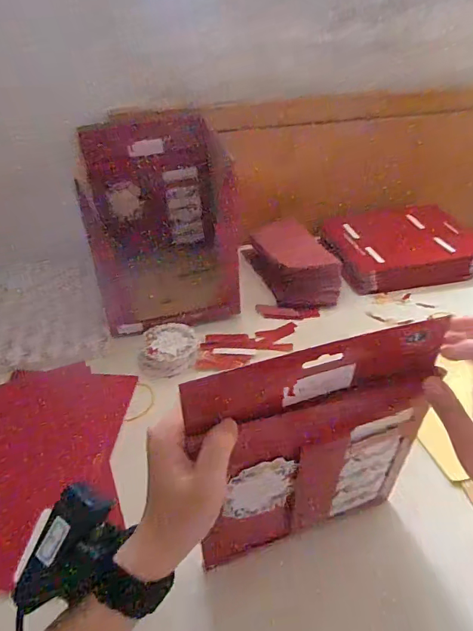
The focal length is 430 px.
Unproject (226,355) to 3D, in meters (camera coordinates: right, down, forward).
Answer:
(-0.014, 0.056, 0.599)

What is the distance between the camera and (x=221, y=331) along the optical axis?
0.649 metres

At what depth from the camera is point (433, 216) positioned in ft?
2.744

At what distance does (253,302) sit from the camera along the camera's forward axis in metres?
0.692

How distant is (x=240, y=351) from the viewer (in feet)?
1.961

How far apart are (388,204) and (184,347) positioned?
540 millimetres

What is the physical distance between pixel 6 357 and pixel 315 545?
0.452 meters

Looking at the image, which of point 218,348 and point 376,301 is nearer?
point 218,348

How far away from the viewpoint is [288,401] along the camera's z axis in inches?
11.53

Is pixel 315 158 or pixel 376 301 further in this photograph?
pixel 315 158

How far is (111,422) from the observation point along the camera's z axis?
464mm

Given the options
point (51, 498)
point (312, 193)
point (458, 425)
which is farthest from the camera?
point (312, 193)

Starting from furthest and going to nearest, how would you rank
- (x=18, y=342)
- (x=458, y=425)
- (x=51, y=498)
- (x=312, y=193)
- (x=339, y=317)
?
(x=312, y=193) > (x=339, y=317) > (x=18, y=342) > (x=51, y=498) > (x=458, y=425)

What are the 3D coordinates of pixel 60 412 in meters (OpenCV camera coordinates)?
(-0.193, 0.106, 0.466)

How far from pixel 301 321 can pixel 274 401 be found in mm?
385

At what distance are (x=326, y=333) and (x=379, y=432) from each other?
0.316 metres

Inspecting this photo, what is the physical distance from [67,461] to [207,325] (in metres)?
0.299

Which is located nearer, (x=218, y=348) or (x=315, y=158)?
(x=218, y=348)

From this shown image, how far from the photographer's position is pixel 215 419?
0.897ft

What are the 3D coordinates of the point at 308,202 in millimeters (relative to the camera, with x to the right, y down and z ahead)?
(142, -223, 840)

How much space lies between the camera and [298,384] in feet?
0.963

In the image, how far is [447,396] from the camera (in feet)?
0.988

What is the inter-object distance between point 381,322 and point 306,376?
420 mm
